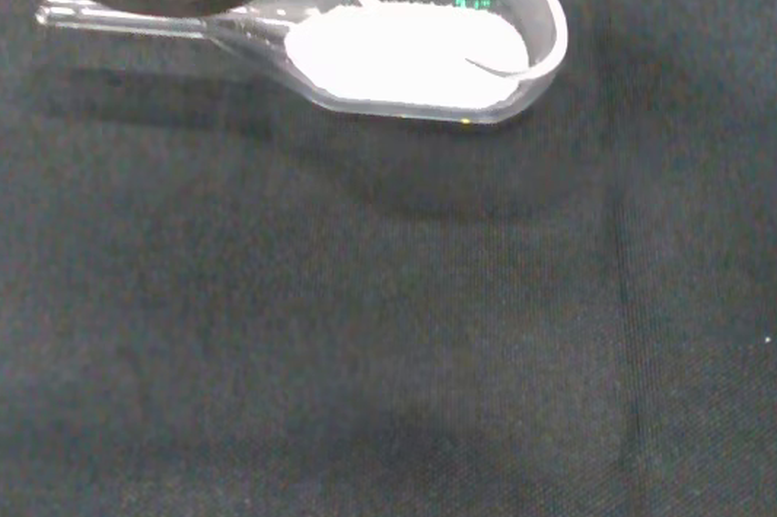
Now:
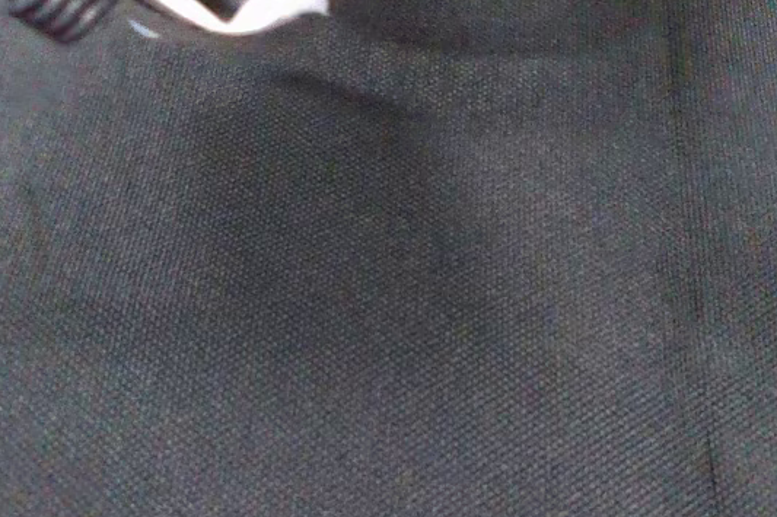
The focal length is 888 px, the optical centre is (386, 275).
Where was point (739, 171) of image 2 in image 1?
[669, 313]
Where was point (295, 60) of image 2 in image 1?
[323, 233]
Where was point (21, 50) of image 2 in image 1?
[111, 235]
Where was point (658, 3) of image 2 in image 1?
[604, 172]
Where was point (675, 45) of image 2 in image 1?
[618, 208]
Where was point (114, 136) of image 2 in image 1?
[189, 304]
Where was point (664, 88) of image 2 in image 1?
[610, 245]
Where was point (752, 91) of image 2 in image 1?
[679, 245]
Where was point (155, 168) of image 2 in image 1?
[222, 330]
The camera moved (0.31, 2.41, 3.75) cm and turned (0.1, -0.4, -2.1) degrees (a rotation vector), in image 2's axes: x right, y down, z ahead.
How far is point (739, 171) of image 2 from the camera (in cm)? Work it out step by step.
Match in image 1: (669, 313)
Lens distortion: small
Without the rotation = (669, 313) rotated by (-0.1, 0.4, 2.1) degrees = (674, 325)
Parallax in y = 325 − 171 = 154 px
Pixels from centre = 325 − 275 = 50 px
Depth = (focal length × move down − pixels from centre × move ahead) / parallax = (888 × 2.41 − 50 × 3.75) / 154 = (2140.08 − 187.5) / 154 = 1952.58 / 154 = 12.7 cm
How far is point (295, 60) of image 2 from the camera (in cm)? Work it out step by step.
Match in image 1: (323, 233)
Lens distortion: small
Without the rotation = (323, 233) rotated by (-0.1, 0.4, 2.1) degrees = (331, 232)
Parallax in y = 232 − 60 = 172 px
Pixels from centre = 232 − 275 = -43 px
Depth = (focal length × move down − pixels from centre × move ahead) / parallax = (888 × 2.41 − (-43) × 3.75) / 172 = (2140.08 − (-161.25)) / 172 = 2301.33 / 172 = 13.4 cm
